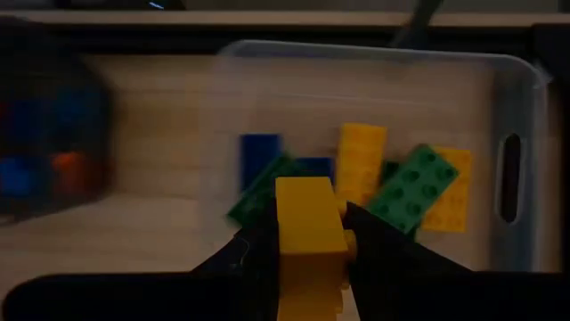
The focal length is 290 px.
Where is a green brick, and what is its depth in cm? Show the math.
Position in the image: (411, 192)
Edge pixels: (393, 174), (431, 205)
Apparent size = sqrt((431 - 393)**2 + (205 - 174)**2) = 49 px
Actual size ~ 3.1 cm
Distance = focal length * actual size / apparent size = 290 * 3.1 / 49 = 18.3 cm
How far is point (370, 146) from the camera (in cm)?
21.6
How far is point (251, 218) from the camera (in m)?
0.194
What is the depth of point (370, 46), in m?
0.243
